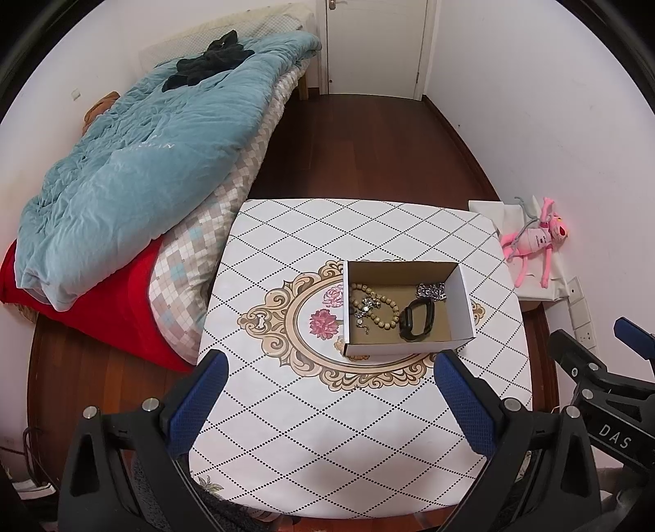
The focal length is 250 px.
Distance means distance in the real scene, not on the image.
Point <173, 255> and point <368, 161> sit about 46.6 inches from each other.
The z-distance from the camera to point <400, 351> is 12.9 inches.
Looking at point <176, 213> and point <473, 125>, what sits nearer the lens is point <176, 213>.
The depth at point <368, 161> is 50.5 inches.
